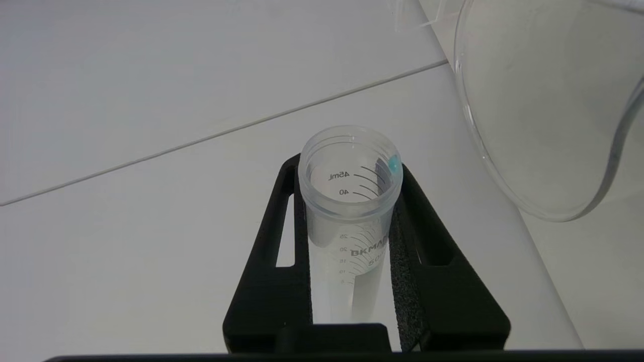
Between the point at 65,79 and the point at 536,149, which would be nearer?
the point at 536,149

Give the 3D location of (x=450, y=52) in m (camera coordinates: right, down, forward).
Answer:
(0.159, -0.152, 0.389)

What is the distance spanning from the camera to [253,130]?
1.356 feet

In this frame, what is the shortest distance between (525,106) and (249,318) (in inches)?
12.37

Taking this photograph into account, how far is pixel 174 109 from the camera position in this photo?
43.3cm

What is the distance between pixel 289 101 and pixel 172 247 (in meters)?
0.229

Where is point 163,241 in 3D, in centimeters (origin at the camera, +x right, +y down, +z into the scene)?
(-18.6, 7.5, 38.7)

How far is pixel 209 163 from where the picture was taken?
40.8 cm

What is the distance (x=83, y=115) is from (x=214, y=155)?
0.681 ft

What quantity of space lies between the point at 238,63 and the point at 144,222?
9.45 inches

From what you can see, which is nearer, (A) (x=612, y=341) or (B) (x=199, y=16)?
(A) (x=612, y=341)

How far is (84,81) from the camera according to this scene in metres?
0.464

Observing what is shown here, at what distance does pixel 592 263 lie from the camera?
27.1 centimetres

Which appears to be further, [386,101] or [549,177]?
[386,101]

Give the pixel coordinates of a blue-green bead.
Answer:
[393,162]

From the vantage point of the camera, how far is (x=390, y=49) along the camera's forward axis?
1.383 ft

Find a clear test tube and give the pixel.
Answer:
(349,221)

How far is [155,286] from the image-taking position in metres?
0.374

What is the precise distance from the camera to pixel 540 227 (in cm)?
33.3
